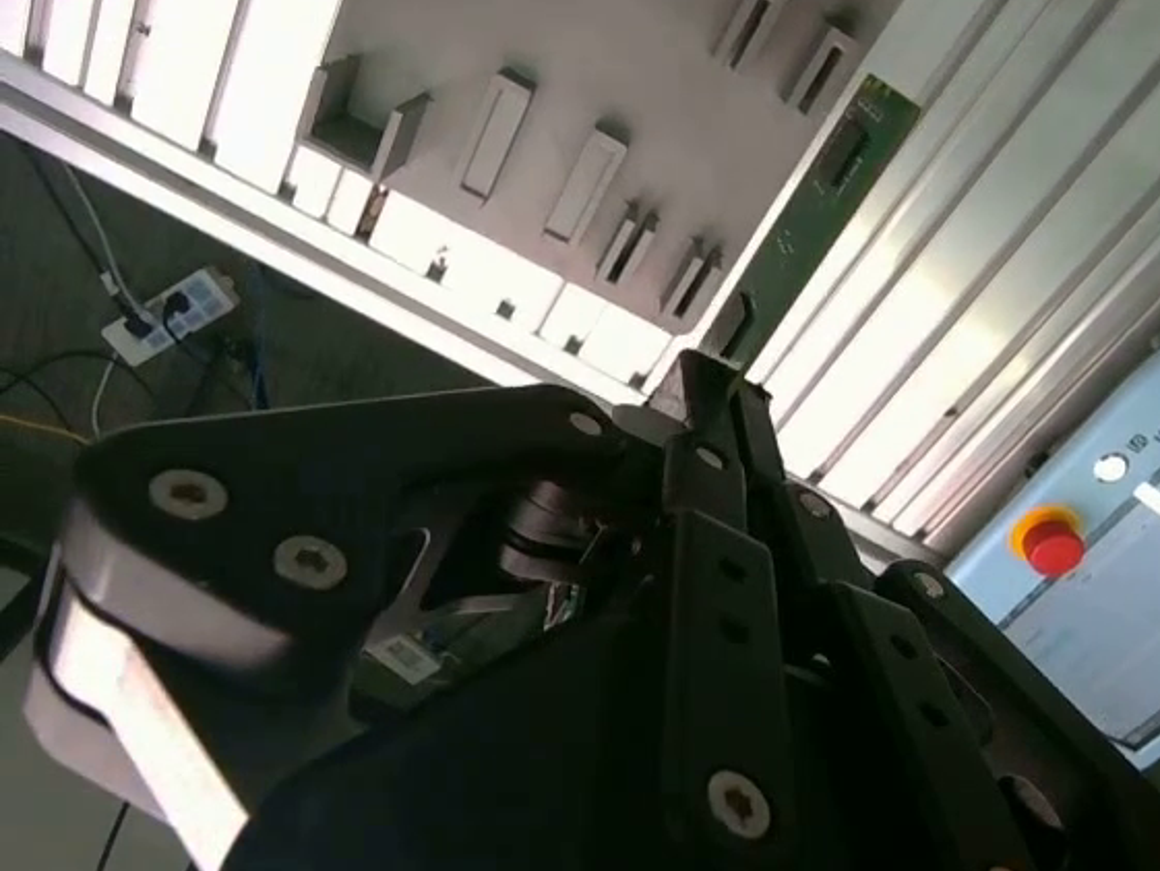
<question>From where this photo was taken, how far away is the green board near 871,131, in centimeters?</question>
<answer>15 centimeters, roughly.</answer>
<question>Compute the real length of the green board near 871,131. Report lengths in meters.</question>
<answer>I'd say 0.06 meters.</answer>
